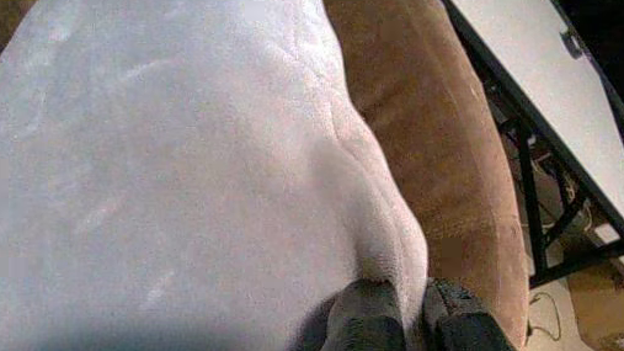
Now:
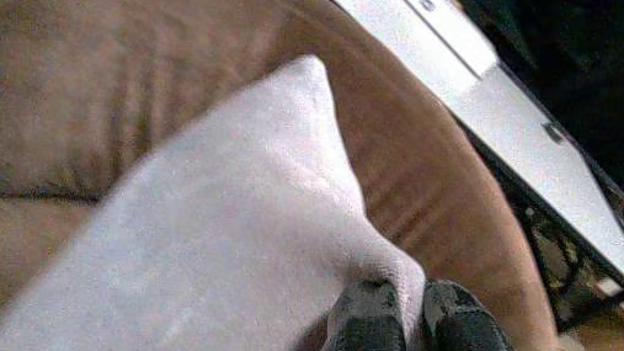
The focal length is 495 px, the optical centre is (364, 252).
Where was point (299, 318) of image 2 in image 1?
moved
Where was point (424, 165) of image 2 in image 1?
[381, 47]
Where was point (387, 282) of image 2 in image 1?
on the gripper
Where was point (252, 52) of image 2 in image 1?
out of view
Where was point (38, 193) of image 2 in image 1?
out of view
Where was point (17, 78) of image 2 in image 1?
out of view
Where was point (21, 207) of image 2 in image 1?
out of view
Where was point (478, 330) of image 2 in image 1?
on the gripper
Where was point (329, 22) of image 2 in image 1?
out of view
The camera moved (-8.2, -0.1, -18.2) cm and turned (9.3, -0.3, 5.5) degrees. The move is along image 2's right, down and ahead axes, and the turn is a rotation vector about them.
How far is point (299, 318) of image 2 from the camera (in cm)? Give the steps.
In image 1: it moved, so can't triangulate
Estimated depth ≈ 10.4 cm
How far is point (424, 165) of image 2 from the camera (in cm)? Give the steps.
In image 1: (381, 47)
Lens distortion: small
Without the rotation = (381, 47) rotated by (-9.3, 0.3, -5.5) degrees = (368, 135)
Shift in x = 368 - 424 = -56 px
Pixels from centre = 368 - 364 = 4 px
Depth = (focal length * move right - pixels from centre * move ahead) / shift = (495 * (-8.2) - 4 * (-18.2)) / (-56) = (-4059 - (-72.8)) / (-56) = -3986.2 / (-56) = 71.2 cm
